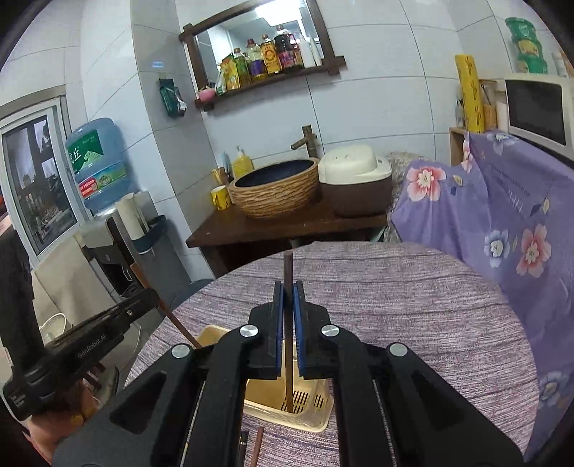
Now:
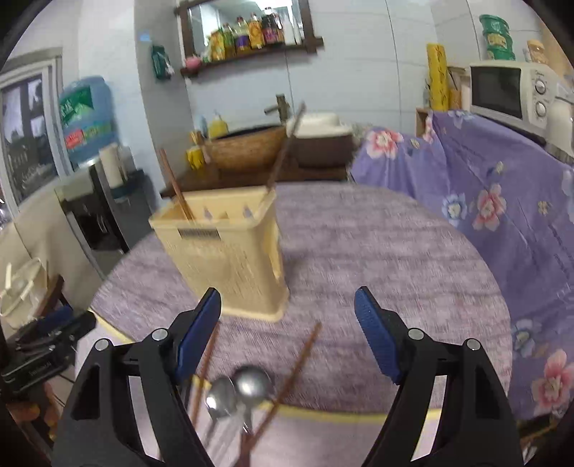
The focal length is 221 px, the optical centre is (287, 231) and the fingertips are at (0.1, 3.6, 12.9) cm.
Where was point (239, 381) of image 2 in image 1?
out of view
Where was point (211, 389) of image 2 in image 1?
out of view
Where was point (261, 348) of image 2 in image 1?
[305, 458]
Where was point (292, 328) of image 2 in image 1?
[335, 438]
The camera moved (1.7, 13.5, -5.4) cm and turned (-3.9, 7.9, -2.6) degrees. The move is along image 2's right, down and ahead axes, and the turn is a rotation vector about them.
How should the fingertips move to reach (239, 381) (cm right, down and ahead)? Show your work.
Match in image 1: out of view, so can't triangulate
Depth by eye ≈ 19.2 cm
Right of the camera ≈ -5.2 cm
Down from the camera ≈ 15.9 cm
Offset = (right, down, depth) - fingertips = (-5.2, 15.9, 19.2) - (0.1, 3.6, 12.9) = (-5.3, 12.3, 6.3) cm
Between the fingers? no
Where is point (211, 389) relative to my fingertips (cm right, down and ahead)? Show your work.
Match in image 1: out of view, so can't triangulate
Depth by eye ≈ 18.3 cm
Right of the camera ≈ -8.2 cm
Down from the camera ≈ 16.9 cm
Offset = (right, down, depth) - fingertips = (-8.2, 16.9, 18.3) - (0.1, 3.6, 12.9) = (-8.3, 13.3, 5.4) cm
Between the fingers? no
